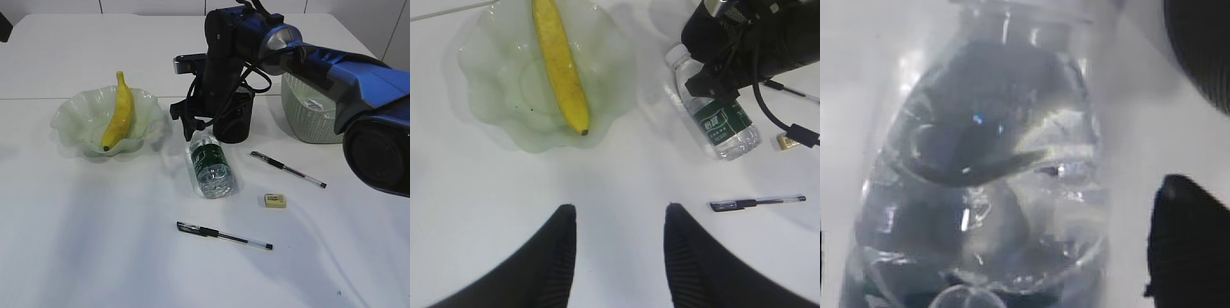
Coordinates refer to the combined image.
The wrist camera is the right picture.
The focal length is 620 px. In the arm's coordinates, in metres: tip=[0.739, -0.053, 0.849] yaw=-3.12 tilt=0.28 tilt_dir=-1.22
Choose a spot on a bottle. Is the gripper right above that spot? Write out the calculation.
Bottle: pixel (989, 227)
Spot straight below the gripper: (981, 192)
Gap right in the picture: about 0.001 m
Gap up in the picture: about -0.007 m
Picture right, in the arm's axes = (cos(yaw), sin(yaw)) = (cos(-3.12), sin(-3.12)) = (-1.000, -0.022)
Picture up, in the arm's axes = (-sin(yaw), cos(yaw)) = (0.022, -1.000)
Move = gap right * picture right + gap up * picture up = 0.001 * (-1.000, -0.022) + (-0.007) * (0.022, -1.000) = (-0.001, 0.007) m
Goal = tip + move = (0.739, -0.053) + (-0.001, 0.007) = (0.738, -0.046) m
Length of the move = sqrt((-0.001)^2 + 0.007^2) = 0.007 m
Lined up (within 0.02 m)? 0.007 < 0.02, so yes
